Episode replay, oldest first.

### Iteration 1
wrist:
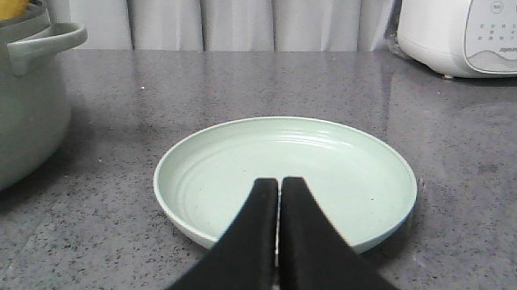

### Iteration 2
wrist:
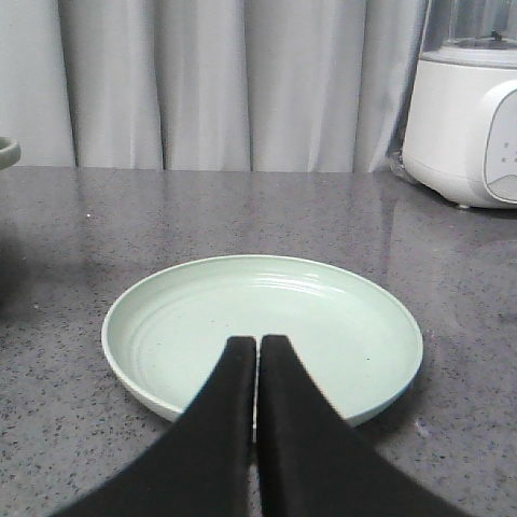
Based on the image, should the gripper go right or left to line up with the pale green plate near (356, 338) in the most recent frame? Right
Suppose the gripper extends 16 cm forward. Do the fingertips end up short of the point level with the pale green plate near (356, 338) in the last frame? Yes
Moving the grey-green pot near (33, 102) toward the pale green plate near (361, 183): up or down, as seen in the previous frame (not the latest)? Down
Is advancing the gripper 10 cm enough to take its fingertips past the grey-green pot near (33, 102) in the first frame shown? No
